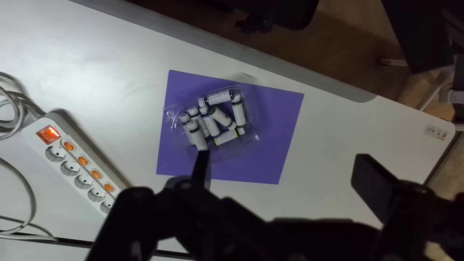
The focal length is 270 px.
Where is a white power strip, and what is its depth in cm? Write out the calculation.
Pixel: (52, 138)
Opposite edges: (60, 176), (89, 147)
Apparent size = sqrt((89 - 60)**2 + (176 - 147)**2) = 41 px
Real size ~ 8.7 cm
Depth = focal length * real size / apparent size = 270 * 8.7 / 41 = 57.3 cm
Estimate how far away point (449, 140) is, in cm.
79.4
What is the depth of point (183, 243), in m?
0.11
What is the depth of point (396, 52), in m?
1.59
